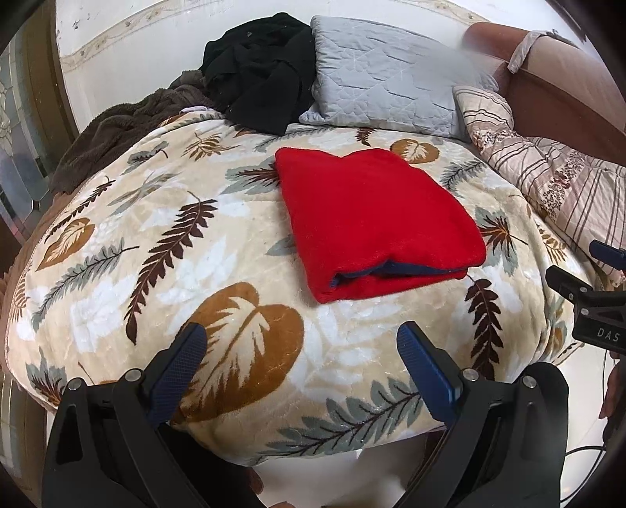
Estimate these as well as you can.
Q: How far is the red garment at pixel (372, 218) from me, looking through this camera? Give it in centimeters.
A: Roughly 20.8 cm.
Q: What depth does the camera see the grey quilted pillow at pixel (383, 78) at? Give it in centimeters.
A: Roughly 46.9 cm.
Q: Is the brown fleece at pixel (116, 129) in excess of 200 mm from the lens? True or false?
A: True.
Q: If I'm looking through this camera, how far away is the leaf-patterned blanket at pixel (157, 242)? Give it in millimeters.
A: Roughly 265 mm.
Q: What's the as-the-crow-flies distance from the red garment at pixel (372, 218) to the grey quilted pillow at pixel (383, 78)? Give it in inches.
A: Roughly 20.3 in.
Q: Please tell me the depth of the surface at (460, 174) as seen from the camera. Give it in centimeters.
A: Roughly 39.5 cm.
